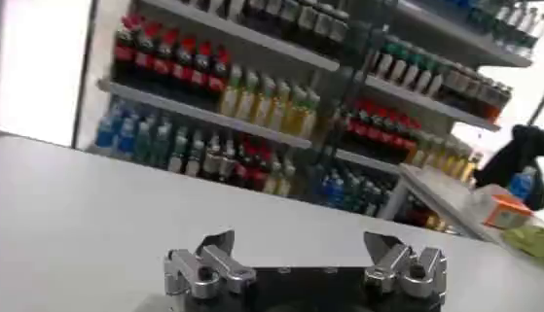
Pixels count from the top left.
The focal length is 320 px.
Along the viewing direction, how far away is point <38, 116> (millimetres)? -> 1796
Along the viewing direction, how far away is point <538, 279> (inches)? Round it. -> 29
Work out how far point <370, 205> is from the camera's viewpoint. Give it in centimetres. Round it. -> 162
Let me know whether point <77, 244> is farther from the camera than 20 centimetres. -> yes
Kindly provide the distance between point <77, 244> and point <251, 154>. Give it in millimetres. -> 1062
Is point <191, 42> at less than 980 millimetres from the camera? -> no
